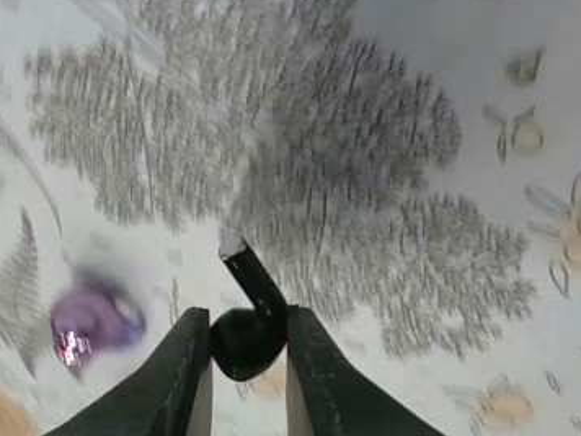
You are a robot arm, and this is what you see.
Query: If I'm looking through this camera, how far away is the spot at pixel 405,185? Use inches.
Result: roughly 5.7 in
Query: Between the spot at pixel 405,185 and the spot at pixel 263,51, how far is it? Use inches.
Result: roughly 1.5 in
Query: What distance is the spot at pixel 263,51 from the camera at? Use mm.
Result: roughly 135 mm
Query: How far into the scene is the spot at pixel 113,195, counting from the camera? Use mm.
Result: roughly 170 mm
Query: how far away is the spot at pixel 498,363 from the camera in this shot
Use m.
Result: roughly 0.169 m
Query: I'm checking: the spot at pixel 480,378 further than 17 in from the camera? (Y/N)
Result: N
